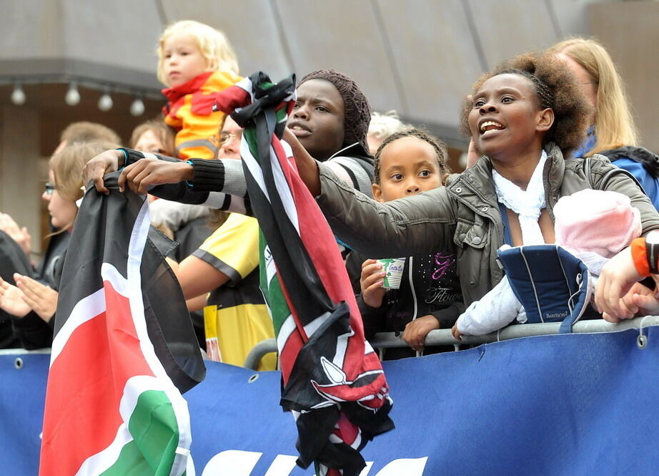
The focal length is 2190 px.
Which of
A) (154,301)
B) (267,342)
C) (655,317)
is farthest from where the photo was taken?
(267,342)

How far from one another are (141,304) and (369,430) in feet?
3.70

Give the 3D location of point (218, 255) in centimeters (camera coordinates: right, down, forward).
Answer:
(-47, 7, 924)

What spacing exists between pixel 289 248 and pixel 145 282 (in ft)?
3.55

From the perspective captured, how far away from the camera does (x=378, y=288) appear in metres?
7.77

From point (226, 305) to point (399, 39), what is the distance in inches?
677

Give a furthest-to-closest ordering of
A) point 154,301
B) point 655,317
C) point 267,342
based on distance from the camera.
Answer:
point 267,342 > point 154,301 > point 655,317

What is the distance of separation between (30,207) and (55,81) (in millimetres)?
2888

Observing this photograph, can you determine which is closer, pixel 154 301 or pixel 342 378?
pixel 342 378

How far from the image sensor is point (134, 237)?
715cm

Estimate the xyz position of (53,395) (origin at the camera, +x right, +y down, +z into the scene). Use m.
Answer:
(-0.87, 0.50, 6.91)

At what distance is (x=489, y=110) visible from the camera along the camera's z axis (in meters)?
7.79

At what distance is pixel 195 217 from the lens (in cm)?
1110

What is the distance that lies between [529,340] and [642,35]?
1005 inches

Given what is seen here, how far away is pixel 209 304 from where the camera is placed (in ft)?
31.7

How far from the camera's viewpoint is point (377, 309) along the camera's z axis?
312 inches

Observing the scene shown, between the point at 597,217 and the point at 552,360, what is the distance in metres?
0.44

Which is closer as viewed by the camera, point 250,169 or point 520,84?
point 250,169

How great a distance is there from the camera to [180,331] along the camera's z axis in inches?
284

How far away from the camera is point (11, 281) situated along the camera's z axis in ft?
34.0

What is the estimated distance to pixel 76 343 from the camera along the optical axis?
697cm

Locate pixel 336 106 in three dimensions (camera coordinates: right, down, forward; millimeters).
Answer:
(29, -557, 9273)

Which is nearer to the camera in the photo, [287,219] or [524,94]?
[287,219]
